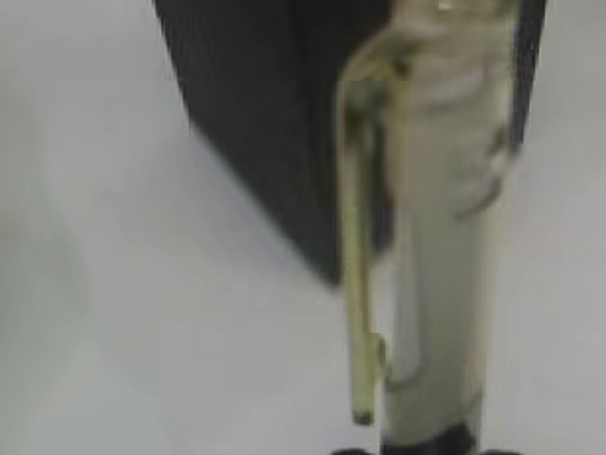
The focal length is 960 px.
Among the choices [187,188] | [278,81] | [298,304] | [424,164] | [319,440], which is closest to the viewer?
[424,164]

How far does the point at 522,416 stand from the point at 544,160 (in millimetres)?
85

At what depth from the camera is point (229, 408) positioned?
261mm

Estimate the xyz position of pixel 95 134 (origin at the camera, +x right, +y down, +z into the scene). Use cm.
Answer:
(-6.5, -2.9, 31.8)

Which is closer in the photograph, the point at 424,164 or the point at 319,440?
the point at 424,164

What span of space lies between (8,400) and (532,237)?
15.3cm

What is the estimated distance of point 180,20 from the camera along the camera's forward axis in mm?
256

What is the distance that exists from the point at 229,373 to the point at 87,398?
0.038 meters

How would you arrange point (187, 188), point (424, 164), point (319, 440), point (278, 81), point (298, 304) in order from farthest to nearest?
point (187, 188), point (298, 304), point (319, 440), point (278, 81), point (424, 164)

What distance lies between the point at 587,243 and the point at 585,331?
0.029 metres

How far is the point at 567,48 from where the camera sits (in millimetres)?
319

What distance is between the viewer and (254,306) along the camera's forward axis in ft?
0.911

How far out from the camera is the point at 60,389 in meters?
0.270

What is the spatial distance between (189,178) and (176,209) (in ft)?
0.039

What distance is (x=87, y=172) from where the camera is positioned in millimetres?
309

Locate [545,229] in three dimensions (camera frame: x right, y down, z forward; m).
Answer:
(0.072, 0.000, 0.282)

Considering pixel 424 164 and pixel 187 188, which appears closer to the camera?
pixel 424 164

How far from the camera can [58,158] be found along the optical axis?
0.314 m

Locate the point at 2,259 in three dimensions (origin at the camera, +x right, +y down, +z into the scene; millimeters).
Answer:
(-87, 10, 294)

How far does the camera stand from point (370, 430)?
0.833 feet

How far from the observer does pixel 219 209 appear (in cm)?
29.7

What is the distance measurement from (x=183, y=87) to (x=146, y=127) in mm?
32

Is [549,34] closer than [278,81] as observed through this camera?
No
